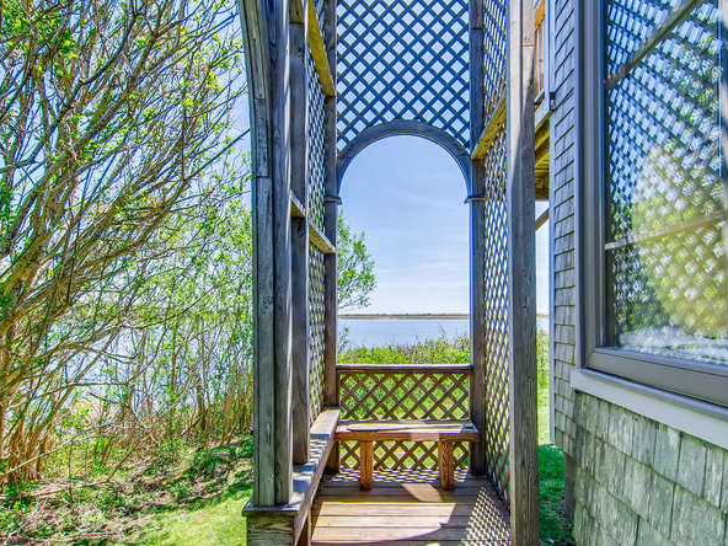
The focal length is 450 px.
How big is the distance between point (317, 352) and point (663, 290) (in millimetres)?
2867

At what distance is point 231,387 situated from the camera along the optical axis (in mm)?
4362

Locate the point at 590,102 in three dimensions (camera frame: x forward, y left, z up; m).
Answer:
(1.60, -0.82, 0.62)

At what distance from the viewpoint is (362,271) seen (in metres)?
8.44

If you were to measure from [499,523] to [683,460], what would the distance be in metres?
2.20

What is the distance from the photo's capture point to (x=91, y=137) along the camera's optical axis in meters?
2.53

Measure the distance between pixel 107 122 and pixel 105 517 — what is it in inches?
95.5

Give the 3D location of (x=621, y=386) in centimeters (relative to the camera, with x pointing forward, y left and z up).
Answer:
(129, -76, -33)

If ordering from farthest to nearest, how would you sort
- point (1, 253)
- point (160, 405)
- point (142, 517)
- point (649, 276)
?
point (160, 405) → point (142, 517) → point (1, 253) → point (649, 276)

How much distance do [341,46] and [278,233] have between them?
10.5 feet

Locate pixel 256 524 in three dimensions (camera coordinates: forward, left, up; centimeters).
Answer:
(172, 41, -96)

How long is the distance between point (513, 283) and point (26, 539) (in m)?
2.98

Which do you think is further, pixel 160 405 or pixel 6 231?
pixel 160 405

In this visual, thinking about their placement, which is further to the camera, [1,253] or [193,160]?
[193,160]

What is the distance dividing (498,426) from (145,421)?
112 inches

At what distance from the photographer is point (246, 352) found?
14.5 feet

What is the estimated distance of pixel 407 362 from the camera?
6954mm

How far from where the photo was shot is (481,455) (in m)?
3.77

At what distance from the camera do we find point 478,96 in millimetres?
4041

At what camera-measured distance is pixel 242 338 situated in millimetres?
4355

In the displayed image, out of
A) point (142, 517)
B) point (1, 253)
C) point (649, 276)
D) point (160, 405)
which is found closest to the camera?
point (649, 276)

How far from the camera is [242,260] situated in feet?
13.8

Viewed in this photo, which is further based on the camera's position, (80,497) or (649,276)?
(80,497)
